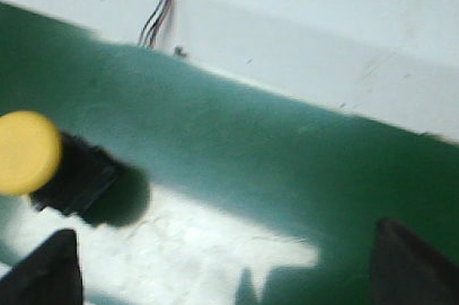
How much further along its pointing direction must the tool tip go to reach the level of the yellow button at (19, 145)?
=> Close to 4.7 in.
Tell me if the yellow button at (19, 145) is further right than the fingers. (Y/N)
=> N
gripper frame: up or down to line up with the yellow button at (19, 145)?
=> Move down.
